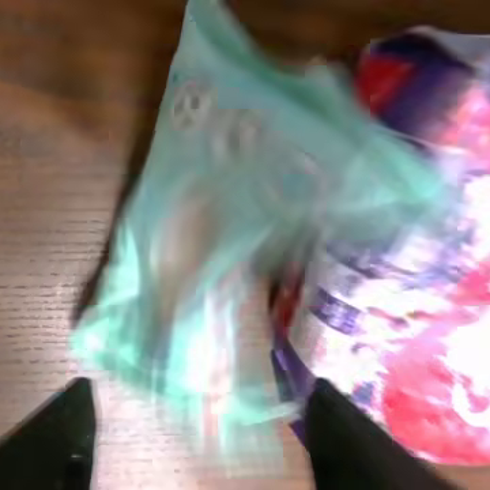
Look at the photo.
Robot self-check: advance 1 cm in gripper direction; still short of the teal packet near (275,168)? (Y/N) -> Y.
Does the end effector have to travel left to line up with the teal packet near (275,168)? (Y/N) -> N.
